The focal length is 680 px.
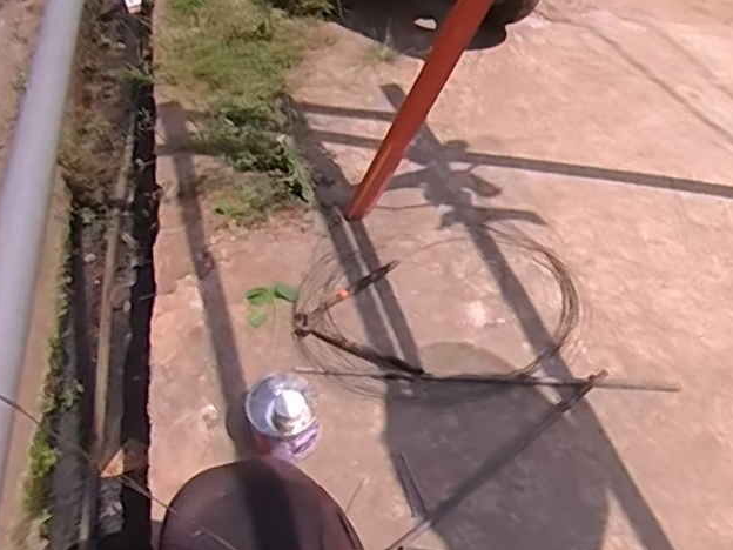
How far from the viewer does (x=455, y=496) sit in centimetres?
92.4

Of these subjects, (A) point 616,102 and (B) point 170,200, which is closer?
(B) point 170,200

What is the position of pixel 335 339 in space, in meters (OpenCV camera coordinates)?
(-0.050, 0.101, 1.070)

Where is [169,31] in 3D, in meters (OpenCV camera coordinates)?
(-0.454, -0.562, 1.539)

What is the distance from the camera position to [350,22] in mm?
1625

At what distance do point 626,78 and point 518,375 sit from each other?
2.682 feet

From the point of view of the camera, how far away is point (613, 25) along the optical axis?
5.619ft

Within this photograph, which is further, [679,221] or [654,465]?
[679,221]

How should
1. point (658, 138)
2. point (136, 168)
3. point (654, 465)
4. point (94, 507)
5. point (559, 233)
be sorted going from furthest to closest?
point (136, 168) → point (658, 138) → point (559, 233) → point (94, 507) → point (654, 465)

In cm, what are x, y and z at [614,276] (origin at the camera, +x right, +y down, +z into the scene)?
(42.0, 0.3, 115.3)

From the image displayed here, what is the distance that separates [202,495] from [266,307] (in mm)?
656

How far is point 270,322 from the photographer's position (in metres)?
1.088

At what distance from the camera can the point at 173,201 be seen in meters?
1.278

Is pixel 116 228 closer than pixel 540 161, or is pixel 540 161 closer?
pixel 540 161

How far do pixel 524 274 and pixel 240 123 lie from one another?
64.1cm

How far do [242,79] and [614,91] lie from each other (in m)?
0.796

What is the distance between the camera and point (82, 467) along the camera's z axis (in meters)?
1.128

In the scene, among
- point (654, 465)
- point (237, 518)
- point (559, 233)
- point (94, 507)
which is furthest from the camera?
point (559, 233)

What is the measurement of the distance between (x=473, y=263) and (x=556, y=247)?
0.500ft

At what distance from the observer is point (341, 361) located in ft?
3.447

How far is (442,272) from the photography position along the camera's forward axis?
3.790 ft

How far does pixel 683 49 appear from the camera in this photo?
5.336 feet

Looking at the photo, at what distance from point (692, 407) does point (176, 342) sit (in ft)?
2.590
